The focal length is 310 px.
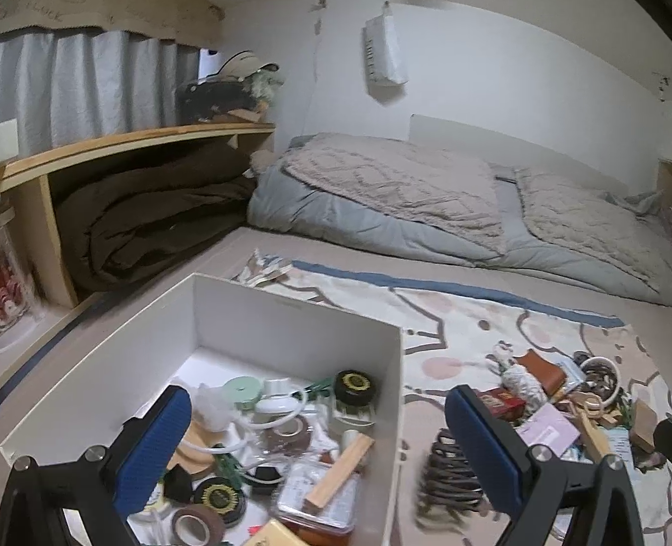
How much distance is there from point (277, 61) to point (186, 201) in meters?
0.90

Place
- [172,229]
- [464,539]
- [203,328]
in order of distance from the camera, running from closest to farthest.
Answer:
[464,539], [203,328], [172,229]

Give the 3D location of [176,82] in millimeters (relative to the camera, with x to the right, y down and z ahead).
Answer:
(-596, -768, 900)

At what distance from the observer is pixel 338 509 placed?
203mm

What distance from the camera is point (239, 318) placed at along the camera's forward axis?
35.9cm

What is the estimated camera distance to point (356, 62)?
39.91 inches

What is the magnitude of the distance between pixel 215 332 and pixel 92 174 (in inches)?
17.12

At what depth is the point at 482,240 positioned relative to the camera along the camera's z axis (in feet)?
2.63

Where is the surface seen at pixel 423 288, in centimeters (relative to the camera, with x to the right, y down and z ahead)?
(17.1, 2.9, 58.0)

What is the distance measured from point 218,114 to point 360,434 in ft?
3.74

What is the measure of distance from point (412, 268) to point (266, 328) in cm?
49.6

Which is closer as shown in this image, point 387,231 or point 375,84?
point 387,231

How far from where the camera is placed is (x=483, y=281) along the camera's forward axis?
0.73m

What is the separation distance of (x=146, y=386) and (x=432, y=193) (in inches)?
33.23

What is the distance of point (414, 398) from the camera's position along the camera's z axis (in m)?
0.36

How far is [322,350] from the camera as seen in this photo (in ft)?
1.15

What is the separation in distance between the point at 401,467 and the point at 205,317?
11.80 inches

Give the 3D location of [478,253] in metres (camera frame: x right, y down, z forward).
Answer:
(0.404, -0.061, 0.797)

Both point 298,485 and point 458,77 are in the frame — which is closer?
point 298,485

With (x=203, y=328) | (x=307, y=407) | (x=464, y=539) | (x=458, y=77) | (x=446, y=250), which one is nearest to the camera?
(x=464, y=539)

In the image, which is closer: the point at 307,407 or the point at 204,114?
the point at 307,407

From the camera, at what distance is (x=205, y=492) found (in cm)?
19.6

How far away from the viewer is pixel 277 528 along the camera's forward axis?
0.547 ft
